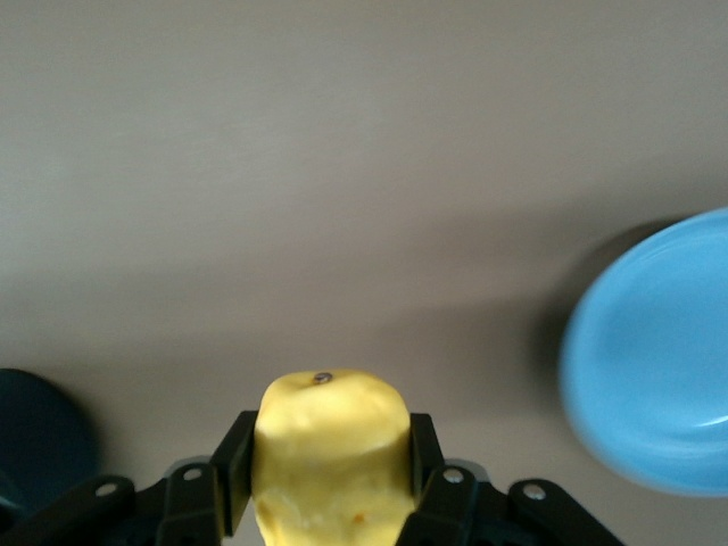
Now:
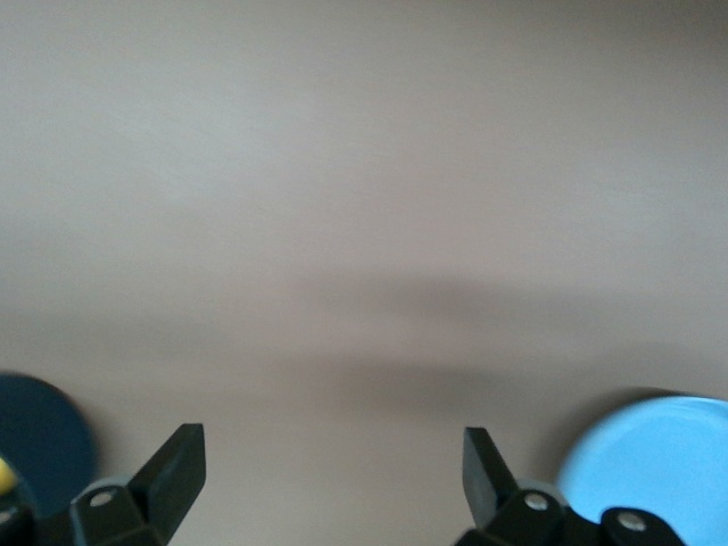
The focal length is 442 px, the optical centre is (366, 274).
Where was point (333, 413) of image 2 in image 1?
[287, 342]
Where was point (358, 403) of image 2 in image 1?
[309, 325]
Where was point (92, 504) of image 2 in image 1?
on the gripper
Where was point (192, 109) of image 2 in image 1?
[39, 58]
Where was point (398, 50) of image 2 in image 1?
out of view
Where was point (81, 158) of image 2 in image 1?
out of view
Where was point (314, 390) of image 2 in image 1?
[259, 322]
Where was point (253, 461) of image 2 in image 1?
[226, 409]
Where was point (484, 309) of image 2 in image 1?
[413, 181]
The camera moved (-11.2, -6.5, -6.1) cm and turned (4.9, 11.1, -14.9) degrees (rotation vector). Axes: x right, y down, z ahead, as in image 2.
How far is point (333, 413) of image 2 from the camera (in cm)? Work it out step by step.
In image 1: (287, 342)
Lens distortion: small
Corrected for the turn = (287, 342) rotated by (-4.9, -11.1, 14.9) degrees = (172, 350)
Disparity in x = 172 - 333 = -161 px
Pixels from centre = 172 - 366 = -194 px
Depth = (focal length * move right - pixels from centre * move ahead) / disparity = (442 * (-11.2) - (-194) * (-6.1)) / (-161) = (-4950.4 - 1183.4) / (-161) = -6133.8 / (-161) = 38.1 cm
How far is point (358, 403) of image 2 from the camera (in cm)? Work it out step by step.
In image 1: (309, 325)
Lens distortion: small
Corrected for the turn = (309, 325) rotated by (-4.9, -11.1, 14.9) degrees = (201, 338)
Disparity in x = 201 - 358 = -157 px
Pixels from centre = 201 - 366 = -165 px
Depth = (focal length * move right - pixels from centre * move ahead) / disparity = (442 * (-11.2) - (-165) * (-6.1)) / (-157) = (-4950.4 - 1006.5) / (-157) = -5956.9 / (-157) = 37.9 cm
